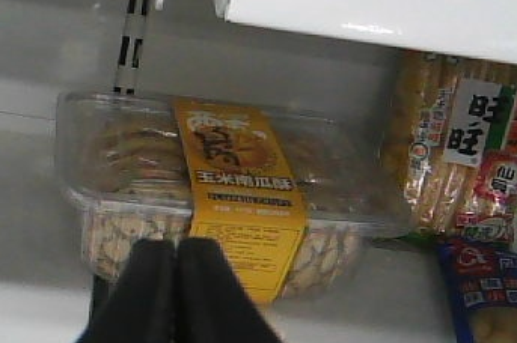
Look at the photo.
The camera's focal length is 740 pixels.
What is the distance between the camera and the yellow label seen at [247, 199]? 469 mm from the camera.
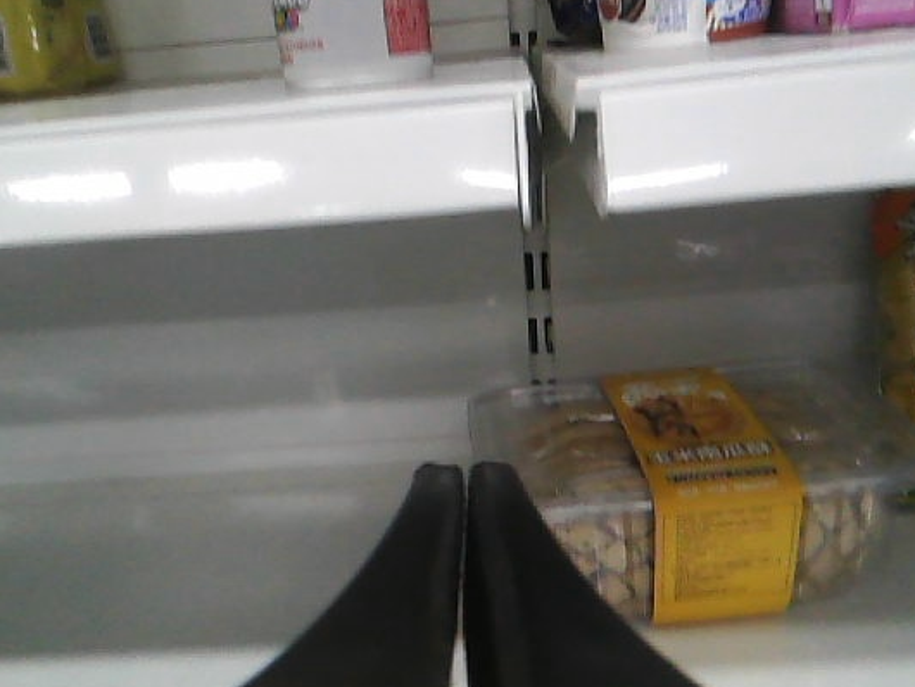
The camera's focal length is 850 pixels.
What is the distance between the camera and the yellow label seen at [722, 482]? 421 mm from the camera.
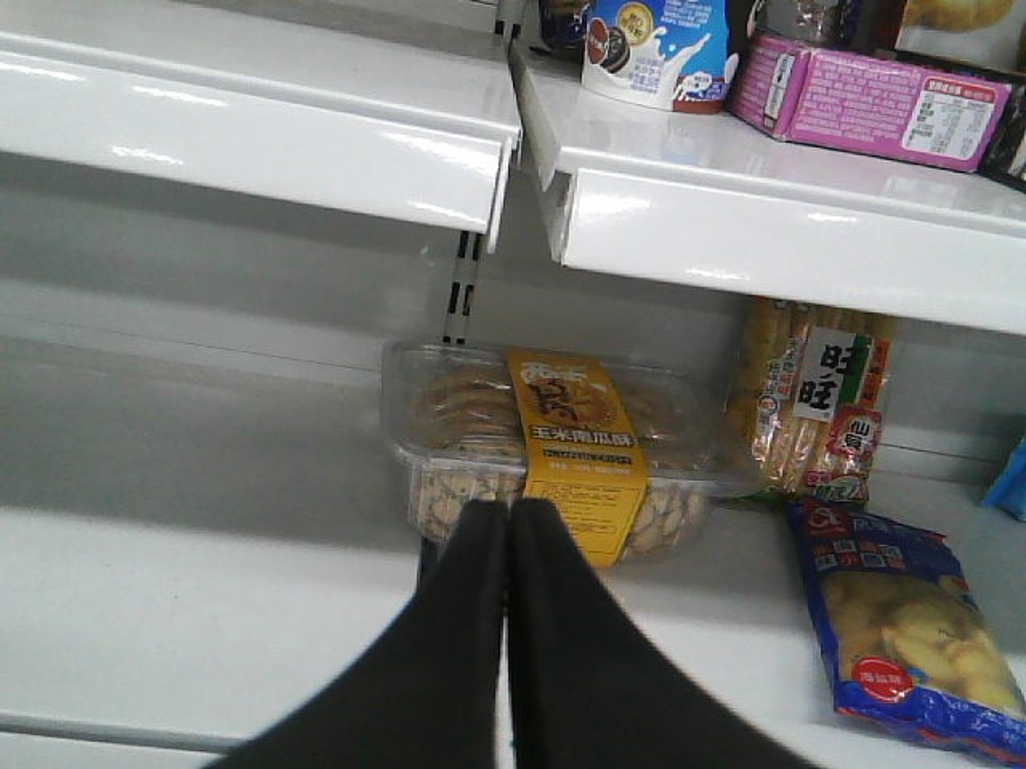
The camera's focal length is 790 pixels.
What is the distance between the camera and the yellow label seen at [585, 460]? 467 mm from the camera.
